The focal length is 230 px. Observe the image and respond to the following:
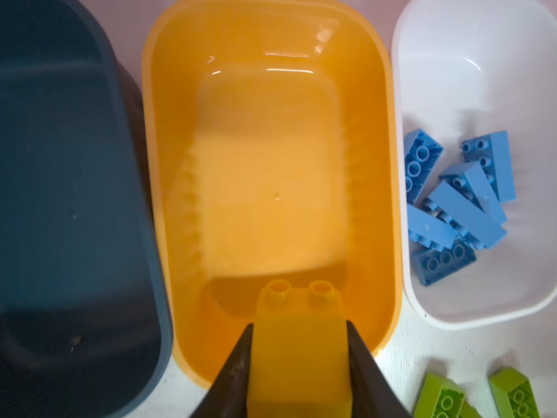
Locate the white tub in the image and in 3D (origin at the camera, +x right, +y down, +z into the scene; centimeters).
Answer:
(483, 72), at (21.5, -13.4, 22.6)

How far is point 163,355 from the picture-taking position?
14.9 centimetres

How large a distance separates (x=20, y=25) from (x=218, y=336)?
236 mm

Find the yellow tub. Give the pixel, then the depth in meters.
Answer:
(367, 145), 0.188 meters

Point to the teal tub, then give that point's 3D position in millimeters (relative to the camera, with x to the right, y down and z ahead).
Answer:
(50, 181), at (-181, -21, 200)

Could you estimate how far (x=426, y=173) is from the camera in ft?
0.693

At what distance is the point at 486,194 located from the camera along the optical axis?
8.17 inches

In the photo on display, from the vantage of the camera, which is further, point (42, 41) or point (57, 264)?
point (57, 264)

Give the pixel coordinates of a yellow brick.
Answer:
[299,354]

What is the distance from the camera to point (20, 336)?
0.203 m

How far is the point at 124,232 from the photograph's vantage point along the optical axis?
20.6 centimetres

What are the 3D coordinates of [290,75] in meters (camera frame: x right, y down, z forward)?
(0.011, -0.114, 0.210)

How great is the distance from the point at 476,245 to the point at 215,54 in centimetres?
26.6

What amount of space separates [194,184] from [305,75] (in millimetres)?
135

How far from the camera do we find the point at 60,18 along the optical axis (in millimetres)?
149

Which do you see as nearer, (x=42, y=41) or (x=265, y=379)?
(x=265, y=379)

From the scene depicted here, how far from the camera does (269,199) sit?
218mm

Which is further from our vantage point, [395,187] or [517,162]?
[517,162]

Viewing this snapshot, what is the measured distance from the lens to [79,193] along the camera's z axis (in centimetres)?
20.2

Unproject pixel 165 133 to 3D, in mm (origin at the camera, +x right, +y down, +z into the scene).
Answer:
(-74, -46, 158)

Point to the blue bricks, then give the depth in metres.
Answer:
(466,202), 0.195 metres

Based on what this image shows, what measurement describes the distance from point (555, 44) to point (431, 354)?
0.295m
